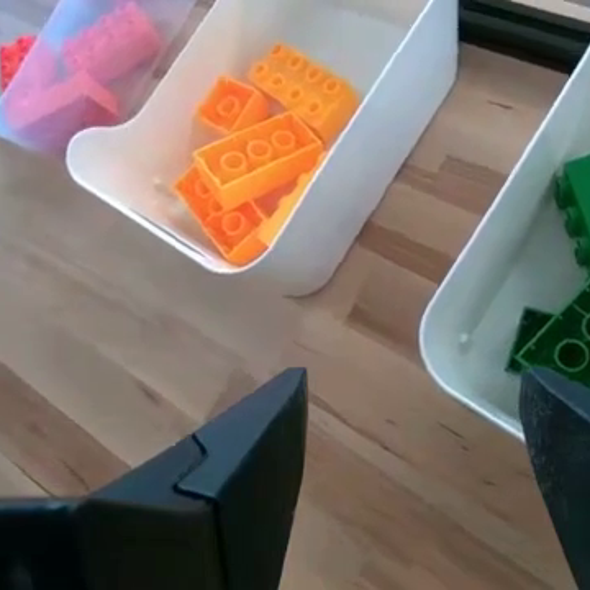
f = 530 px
**Does aligning the hand with the red block at <117, 46> involve moving right? Yes or no?**
no

**Q: how far are the fingertips from the orange-yellow block at <302, 84>?**
10.3 inches

**Looking at the wrist feed, should the fingers be moved up or down to point at the red block at <117, 46>?**
up

**What is the distance between the camera and the red block at <117, 46>?**
13.9 inches

